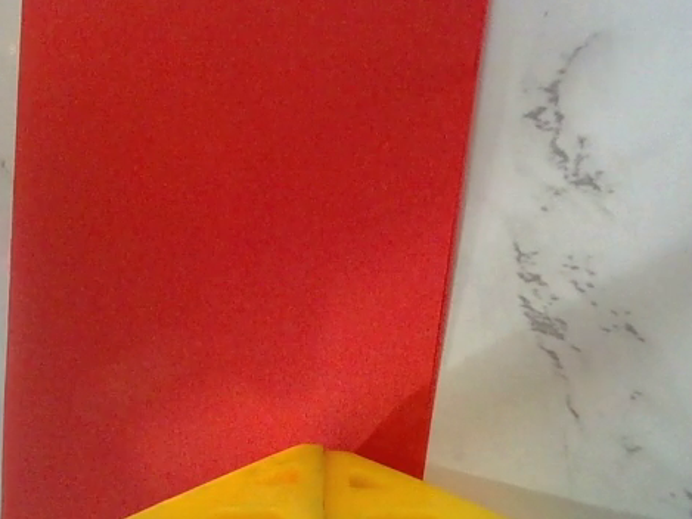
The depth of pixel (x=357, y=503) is three inches.
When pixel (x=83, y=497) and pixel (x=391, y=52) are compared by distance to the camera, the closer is pixel (x=391, y=52).
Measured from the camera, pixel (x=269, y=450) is four inches away.
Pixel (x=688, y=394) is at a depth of three inches.
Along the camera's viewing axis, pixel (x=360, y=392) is four inches out.
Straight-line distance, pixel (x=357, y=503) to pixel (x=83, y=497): three inches.
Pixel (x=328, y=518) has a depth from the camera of three inches.
